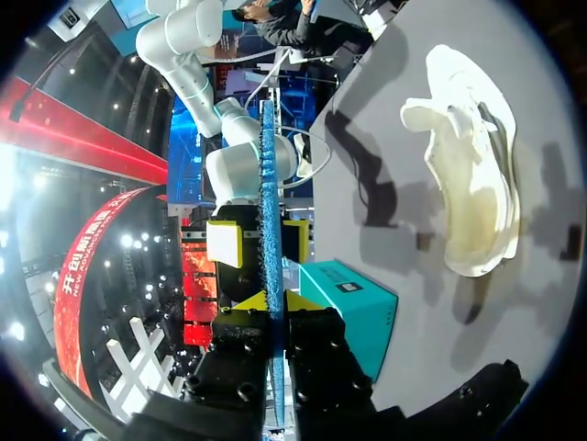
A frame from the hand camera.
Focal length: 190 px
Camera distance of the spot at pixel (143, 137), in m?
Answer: 3.989 meters
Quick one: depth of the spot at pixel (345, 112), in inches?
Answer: 21.0 inches
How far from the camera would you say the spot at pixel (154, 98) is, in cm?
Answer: 403.1 centimeters
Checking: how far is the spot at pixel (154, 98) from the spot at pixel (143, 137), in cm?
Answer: 139.2 centimeters
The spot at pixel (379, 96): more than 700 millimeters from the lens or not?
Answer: No
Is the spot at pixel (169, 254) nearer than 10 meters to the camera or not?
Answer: Yes
